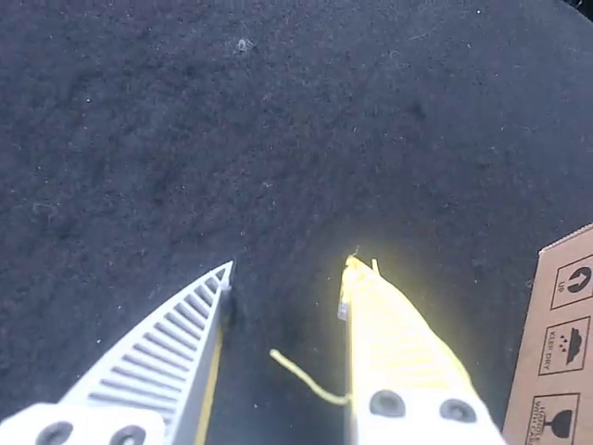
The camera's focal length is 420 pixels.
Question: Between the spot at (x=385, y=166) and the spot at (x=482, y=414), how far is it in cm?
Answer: 14.7 centimeters

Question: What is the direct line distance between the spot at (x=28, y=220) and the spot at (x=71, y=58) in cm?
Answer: 8.3 centimeters

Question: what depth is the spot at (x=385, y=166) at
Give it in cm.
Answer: 20.9 centimeters

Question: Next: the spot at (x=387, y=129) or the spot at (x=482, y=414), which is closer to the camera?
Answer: the spot at (x=482, y=414)

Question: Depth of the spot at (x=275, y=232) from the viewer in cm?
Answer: 18.2 centimeters

